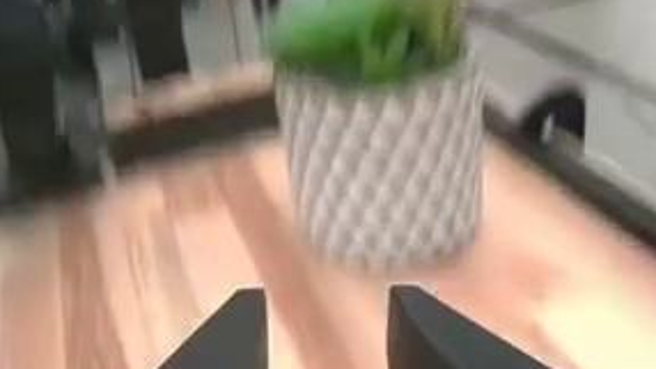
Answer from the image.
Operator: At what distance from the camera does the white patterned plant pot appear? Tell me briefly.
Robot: 44.5 centimetres, roughly.
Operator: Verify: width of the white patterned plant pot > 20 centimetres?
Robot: no
